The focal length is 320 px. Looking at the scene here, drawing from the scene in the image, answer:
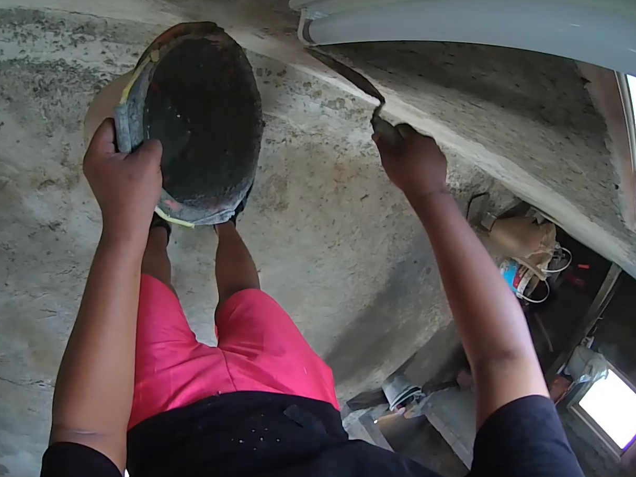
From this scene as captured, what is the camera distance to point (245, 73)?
470 mm

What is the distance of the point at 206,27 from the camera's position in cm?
33.2

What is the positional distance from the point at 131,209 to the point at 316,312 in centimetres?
138.1

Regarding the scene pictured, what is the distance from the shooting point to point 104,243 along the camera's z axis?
259mm

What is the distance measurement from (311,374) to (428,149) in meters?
0.426

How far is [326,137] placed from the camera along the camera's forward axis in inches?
46.61

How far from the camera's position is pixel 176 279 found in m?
1.216

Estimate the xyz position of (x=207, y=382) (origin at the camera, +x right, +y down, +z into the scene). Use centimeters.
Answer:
(-16.7, 22.5, 44.3)

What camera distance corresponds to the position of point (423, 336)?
2.226 m

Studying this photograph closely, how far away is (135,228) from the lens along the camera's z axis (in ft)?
0.879

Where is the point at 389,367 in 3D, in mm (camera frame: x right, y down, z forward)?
(532, 922, 2163)

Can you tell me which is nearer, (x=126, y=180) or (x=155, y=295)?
(x=126, y=180)

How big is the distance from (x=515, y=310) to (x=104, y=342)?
45.3 cm

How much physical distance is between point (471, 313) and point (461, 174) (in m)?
1.373

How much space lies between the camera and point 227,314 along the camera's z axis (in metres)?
0.700

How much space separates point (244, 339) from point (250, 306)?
0.415ft

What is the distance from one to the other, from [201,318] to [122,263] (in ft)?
3.769

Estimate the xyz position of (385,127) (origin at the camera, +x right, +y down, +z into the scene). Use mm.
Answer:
(110, -174, 485)

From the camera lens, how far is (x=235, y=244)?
0.956 m
